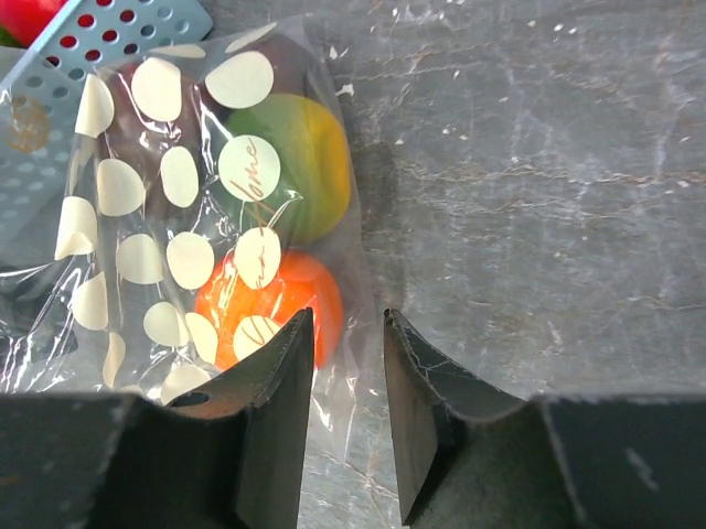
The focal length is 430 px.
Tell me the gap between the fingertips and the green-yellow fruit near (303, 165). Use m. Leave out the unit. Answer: 0.07
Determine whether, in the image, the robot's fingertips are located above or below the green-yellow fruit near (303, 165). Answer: below
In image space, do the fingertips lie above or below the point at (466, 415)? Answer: above
